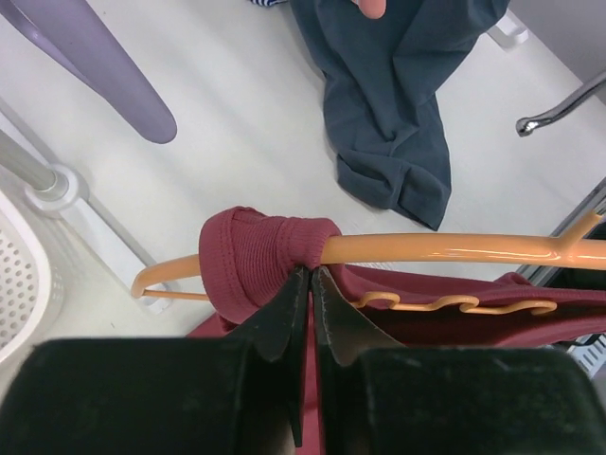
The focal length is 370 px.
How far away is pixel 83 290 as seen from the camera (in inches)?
16.35

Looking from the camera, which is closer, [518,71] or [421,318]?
[421,318]

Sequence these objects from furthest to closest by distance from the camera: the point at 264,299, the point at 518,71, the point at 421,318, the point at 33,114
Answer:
the point at 518,71, the point at 33,114, the point at 421,318, the point at 264,299

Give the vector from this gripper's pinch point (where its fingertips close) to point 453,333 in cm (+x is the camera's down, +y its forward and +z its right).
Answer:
(4.5, 7.7, 8.8)

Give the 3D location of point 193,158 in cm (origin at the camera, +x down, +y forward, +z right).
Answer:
(-8.8, 47.0, -14.5)

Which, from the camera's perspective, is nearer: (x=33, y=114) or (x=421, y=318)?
(x=421, y=318)

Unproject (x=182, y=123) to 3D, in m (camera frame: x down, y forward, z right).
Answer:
(-0.136, 0.479, -0.163)

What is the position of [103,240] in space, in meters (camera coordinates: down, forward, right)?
(0.014, 0.412, -0.229)

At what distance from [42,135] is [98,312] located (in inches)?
9.14

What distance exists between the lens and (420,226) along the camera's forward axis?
0.490 meters

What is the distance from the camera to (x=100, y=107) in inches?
18.50

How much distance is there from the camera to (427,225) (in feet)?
1.612

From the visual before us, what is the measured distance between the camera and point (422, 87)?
18.83 inches

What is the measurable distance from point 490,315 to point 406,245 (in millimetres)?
122

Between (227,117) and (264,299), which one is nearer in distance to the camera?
(264,299)

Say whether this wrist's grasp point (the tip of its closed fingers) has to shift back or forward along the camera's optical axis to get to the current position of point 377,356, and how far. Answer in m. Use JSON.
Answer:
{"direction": "back", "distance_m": 0.110}

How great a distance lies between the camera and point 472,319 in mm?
225

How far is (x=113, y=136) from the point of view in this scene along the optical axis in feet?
1.520

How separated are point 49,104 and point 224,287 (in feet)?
1.510

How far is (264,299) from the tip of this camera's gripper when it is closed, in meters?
0.022

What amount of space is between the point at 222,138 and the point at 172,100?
84 mm

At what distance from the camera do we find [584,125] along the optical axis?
56.9 centimetres

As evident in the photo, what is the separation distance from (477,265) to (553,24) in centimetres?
42.0

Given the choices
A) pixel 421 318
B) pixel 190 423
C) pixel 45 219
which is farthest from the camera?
pixel 45 219

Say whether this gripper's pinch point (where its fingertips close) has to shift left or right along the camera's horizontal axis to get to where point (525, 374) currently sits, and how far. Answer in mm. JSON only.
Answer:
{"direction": "right", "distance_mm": 18}

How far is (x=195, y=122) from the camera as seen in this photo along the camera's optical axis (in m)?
0.482

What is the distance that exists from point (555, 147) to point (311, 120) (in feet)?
1.218
